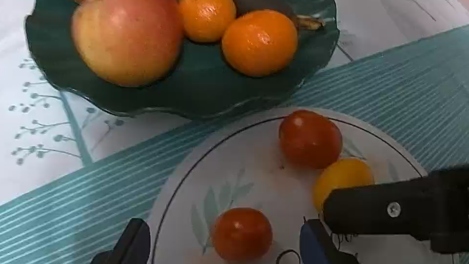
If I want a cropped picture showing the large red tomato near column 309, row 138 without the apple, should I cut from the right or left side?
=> left
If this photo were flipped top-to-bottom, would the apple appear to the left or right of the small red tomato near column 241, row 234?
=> left
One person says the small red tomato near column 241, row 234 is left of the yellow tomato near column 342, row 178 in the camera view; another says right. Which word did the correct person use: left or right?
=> left
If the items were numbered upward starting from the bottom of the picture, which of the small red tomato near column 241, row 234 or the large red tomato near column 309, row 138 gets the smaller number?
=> the small red tomato
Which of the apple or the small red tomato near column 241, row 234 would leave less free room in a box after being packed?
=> the apple
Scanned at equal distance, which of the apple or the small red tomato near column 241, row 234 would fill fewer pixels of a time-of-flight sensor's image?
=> the small red tomato
